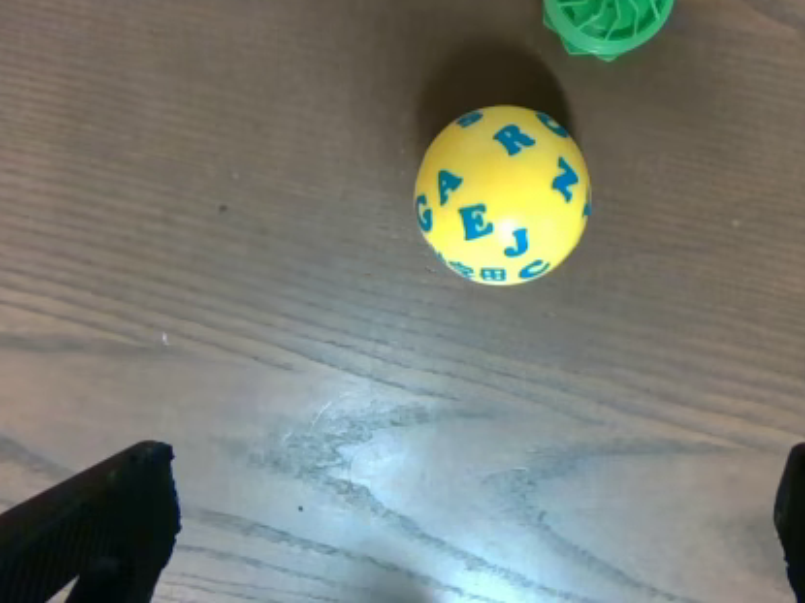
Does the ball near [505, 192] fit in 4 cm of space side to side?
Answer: no
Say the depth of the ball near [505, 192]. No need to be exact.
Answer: 0.21 m
